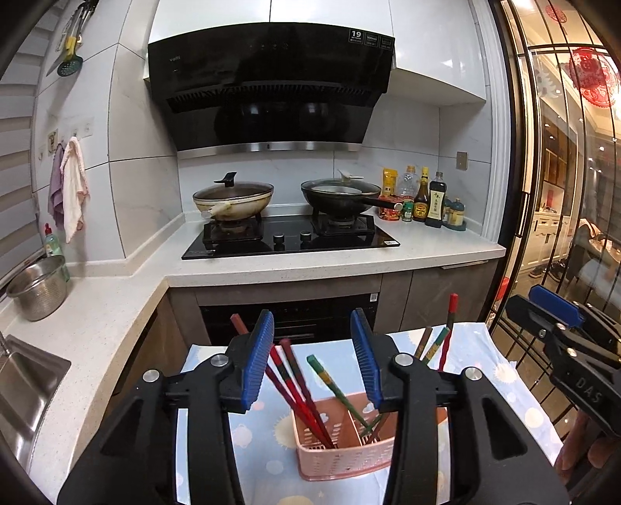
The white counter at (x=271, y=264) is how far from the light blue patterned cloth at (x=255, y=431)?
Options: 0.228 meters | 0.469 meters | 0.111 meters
0.469 meters

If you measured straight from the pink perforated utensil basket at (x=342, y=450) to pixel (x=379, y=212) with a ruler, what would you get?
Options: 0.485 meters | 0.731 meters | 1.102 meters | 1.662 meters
1.102 meters

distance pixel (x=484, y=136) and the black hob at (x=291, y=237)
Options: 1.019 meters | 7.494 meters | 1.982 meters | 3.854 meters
1.019 meters

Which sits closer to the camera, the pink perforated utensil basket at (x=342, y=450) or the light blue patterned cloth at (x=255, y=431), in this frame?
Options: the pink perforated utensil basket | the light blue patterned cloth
the pink perforated utensil basket

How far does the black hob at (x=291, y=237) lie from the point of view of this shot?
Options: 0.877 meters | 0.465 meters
0.877 meters

